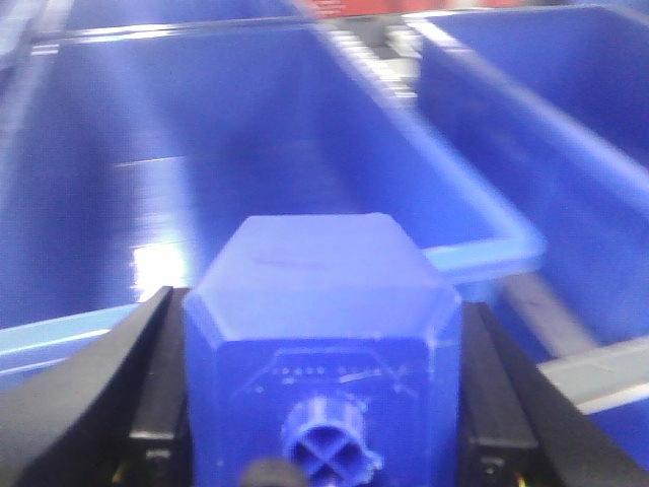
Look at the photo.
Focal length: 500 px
Question: At which pixel can you see an empty blue bin, and how far away, in millimetres?
Answer: (x=234, y=133), 701 mm

Question: Length of the straight line joining the deep-blue block at (x=322, y=303) and the point at (x=418, y=432)?
Answer: ~24 mm

Question: I want to know how far the point at (x=352, y=125) is from the camera.
Answer: Somewhere near 551 mm.

Question: If I'm looking through this camera, how far away is the point at (x=349, y=423)?
Answer: I'd say 72 mm.

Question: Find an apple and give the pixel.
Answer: This photo doesn't show any apple.

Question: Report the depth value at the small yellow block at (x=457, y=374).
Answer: I'd need a view that shows the small yellow block, and this one doesn't.

